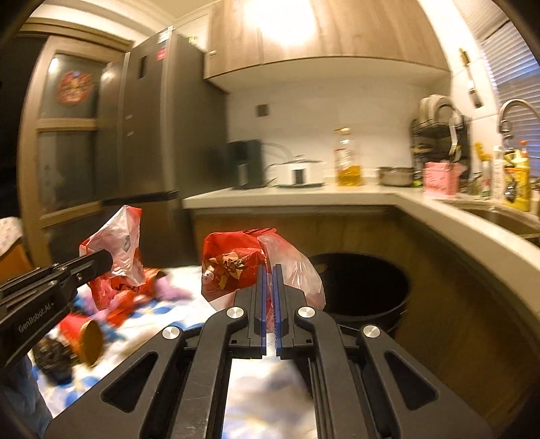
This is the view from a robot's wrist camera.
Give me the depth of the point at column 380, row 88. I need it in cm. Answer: Depth: 106.2 centimetres.
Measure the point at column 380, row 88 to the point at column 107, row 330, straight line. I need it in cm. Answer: It's about 173.6 centimetres.
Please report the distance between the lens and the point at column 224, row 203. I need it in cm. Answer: The depth is 93.3 centimetres.
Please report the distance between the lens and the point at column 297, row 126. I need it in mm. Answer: Its depth is about 1292 millimetres.
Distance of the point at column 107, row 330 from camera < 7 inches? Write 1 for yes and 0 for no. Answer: 0
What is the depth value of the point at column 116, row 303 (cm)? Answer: About 29.1 centimetres from the camera.
